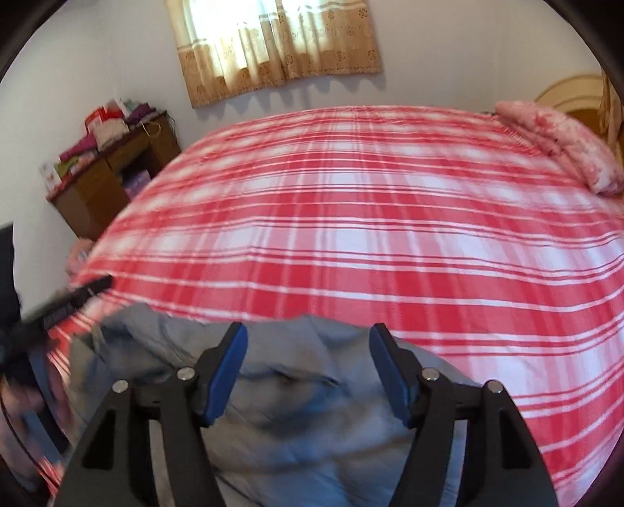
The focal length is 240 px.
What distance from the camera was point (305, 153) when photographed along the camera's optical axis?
19.13 inches

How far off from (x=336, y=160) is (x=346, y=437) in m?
0.444

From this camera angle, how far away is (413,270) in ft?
0.769

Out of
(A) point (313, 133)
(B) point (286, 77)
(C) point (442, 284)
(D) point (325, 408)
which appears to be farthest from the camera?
(B) point (286, 77)

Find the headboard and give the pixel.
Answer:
(566, 94)

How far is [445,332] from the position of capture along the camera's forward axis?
0.183 metres

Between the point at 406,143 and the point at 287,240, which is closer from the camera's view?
the point at 287,240

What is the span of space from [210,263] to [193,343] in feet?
0.451

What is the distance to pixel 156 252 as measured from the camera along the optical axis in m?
0.354

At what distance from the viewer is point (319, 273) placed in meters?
0.257

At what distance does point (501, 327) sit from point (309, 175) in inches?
14.75

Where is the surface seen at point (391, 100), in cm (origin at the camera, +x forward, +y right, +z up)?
(133.4, 61.4, 116.0)

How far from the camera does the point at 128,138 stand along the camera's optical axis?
4.025ft

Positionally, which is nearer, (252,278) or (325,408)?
(325,408)

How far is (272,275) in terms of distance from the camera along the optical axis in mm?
270

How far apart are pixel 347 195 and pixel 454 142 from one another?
14.11 inches

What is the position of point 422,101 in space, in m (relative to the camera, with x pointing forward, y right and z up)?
(1.272, 0.840, 1.159)

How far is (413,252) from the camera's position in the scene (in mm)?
250
